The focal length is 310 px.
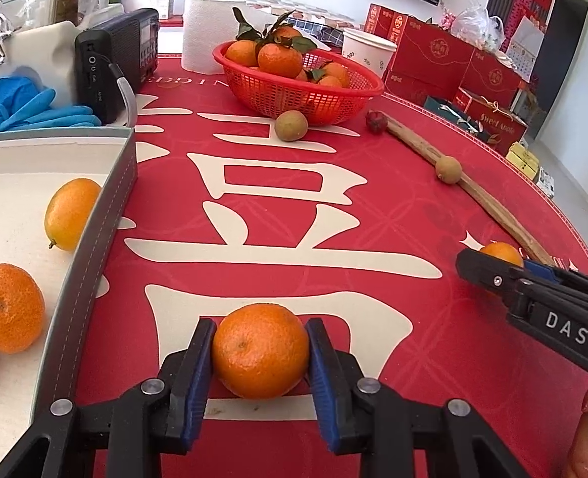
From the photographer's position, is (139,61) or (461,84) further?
(461,84)

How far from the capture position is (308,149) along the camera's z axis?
0.814ft

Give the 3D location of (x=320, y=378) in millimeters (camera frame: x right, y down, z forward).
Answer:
(9, 42, 87)

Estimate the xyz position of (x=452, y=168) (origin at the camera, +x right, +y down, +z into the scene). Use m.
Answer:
(0.147, -0.065, 0.255)

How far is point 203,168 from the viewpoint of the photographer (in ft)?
0.67

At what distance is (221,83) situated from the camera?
12.54 inches

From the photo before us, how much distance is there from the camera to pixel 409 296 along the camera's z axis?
16.6 centimetres

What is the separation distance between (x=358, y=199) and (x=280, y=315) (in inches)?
5.21

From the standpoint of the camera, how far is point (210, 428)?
0.10 meters

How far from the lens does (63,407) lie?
54 millimetres

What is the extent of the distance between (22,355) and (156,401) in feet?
0.28

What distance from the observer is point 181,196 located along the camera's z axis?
18.0 centimetres

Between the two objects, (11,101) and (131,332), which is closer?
(131,332)

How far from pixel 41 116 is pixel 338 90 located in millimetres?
237

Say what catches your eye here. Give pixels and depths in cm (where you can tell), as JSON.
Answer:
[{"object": "red-clothed bench", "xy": [368, 233], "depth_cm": 19.3}, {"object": "red plastic mesh basket", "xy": [291, 99]}, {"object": "round dimpled orange mandarin", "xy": [261, 349], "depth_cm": 9.5}]

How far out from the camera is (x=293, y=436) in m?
0.10

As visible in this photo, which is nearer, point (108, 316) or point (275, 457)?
point (275, 457)

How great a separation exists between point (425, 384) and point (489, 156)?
0.38m
